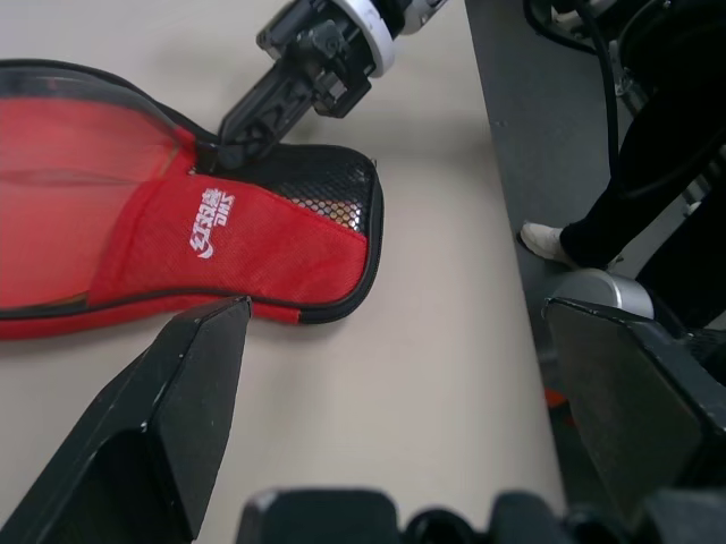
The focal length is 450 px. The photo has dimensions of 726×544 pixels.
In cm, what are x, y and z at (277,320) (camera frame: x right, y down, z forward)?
(-3.9, 2.0, 20.6)

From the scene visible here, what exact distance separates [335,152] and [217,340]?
0.192 m

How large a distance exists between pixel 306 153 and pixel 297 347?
11.2 cm

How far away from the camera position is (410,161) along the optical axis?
0.981ft

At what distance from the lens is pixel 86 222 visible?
0.207 m

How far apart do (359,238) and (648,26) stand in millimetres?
212

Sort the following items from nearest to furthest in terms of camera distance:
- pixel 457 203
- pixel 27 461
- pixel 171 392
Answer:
pixel 171 392 → pixel 27 461 → pixel 457 203

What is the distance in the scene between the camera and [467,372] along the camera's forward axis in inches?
8.54

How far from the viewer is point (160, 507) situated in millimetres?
63

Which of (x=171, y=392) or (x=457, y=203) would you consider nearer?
(x=171, y=392)

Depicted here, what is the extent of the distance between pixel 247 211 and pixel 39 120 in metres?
0.122

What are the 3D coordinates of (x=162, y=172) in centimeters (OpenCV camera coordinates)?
(-10.3, -5.4, 23.2)

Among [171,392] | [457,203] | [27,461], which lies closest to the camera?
[171,392]

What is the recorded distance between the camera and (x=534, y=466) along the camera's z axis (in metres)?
0.197

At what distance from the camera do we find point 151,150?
0.774 feet

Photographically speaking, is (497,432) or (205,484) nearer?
(205,484)

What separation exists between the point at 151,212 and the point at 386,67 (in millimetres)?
145

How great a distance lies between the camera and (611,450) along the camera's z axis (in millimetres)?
77

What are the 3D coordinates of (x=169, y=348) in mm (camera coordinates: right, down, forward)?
(-30, 12, 70)

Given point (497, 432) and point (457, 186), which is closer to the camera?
point (497, 432)

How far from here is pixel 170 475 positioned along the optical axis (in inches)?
2.43

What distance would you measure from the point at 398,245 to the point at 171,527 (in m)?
0.205

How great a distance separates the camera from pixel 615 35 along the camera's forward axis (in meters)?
0.266
